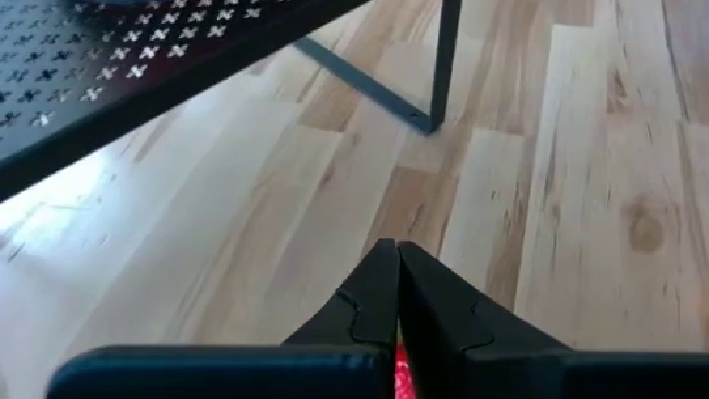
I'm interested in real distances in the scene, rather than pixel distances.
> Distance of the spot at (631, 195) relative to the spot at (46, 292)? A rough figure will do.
36 centimetres
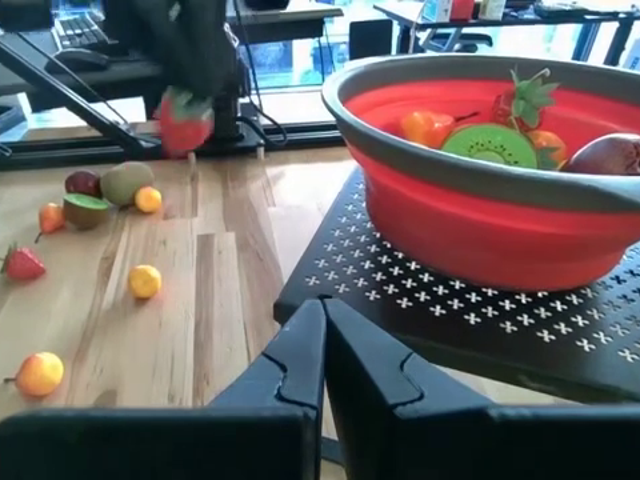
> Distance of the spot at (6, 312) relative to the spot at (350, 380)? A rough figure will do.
43 centimetres
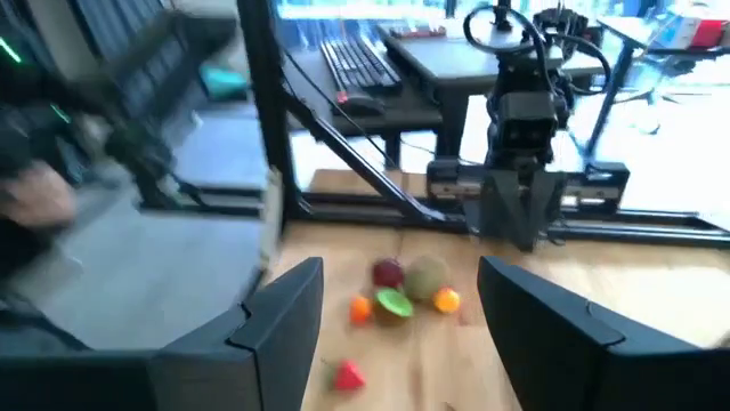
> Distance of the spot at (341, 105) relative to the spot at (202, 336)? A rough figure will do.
82 centimetres
